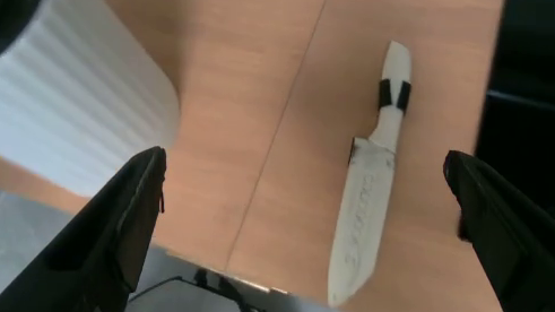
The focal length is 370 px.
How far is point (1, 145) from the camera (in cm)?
26.4
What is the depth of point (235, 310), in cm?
108.7
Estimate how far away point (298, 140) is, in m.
0.388
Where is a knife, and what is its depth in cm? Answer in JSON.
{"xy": [367, 210], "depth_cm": 34.1}
